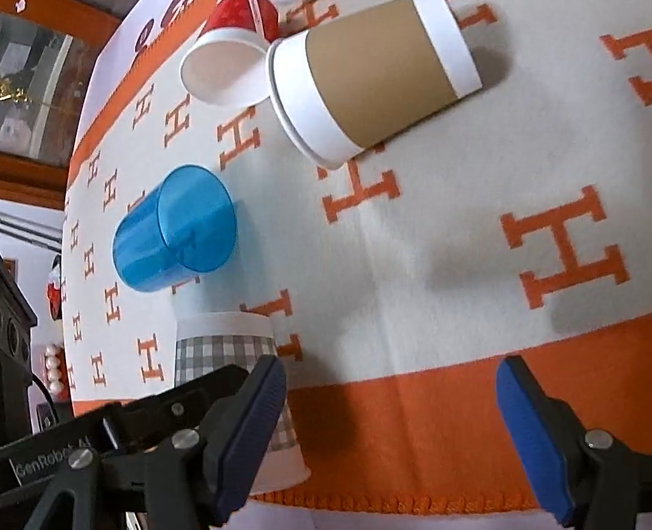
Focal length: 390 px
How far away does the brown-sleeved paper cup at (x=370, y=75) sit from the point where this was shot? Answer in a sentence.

Relative to the camera, the brown-sleeved paper cup at (x=370, y=75) sits at a depth of 14.7 cm.

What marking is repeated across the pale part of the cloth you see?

Orange letter H shapes

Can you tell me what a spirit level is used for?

A spirit level is used to check whether a surface is perfectly horizontal or vertical.

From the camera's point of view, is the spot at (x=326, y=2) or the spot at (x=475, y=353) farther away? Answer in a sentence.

Of the spot at (x=475, y=353) and the spot at (x=326, y=2), the more distant from the viewpoint is the spot at (x=326, y=2).

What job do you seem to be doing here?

I seem to be handling or picking up cups lying on a cloth-covered table.

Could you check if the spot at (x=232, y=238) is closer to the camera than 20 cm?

Nope

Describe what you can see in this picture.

Several paper cups and a blue plastic cup lie on a white and orange cloth printed with orange letters, with black gripper fingers at the bottom of the view.

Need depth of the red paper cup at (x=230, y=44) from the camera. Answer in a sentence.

In this image, the depth of the red paper cup at (x=230, y=44) is roughly 21.7 cm.

